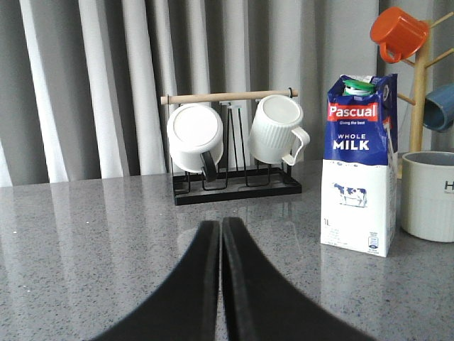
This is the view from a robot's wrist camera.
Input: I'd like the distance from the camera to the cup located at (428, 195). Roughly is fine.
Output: The camera is 42cm from the cup located at (428, 195).
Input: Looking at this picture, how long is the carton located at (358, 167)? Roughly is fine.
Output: around 21cm
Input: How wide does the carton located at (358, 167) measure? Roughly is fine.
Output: 9cm
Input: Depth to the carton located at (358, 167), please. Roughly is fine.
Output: Maybe 40cm.
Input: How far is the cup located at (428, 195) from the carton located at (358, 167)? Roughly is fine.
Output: 10cm or so.
